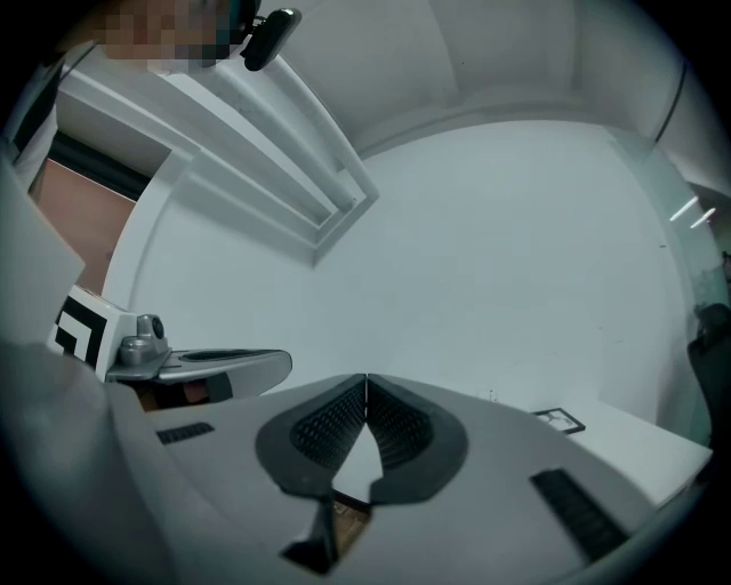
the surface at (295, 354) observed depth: 87.7 centimeters
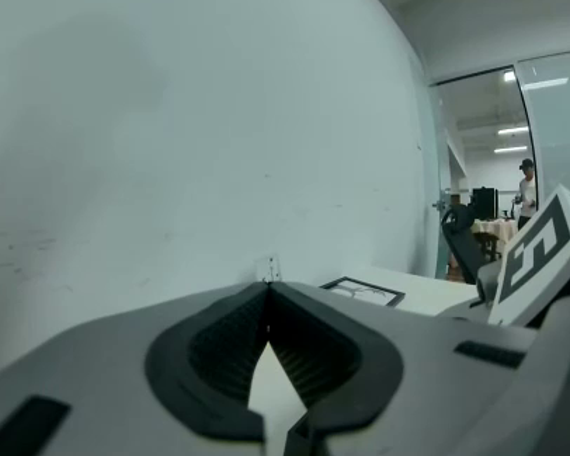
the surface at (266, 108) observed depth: 42.4 centimeters
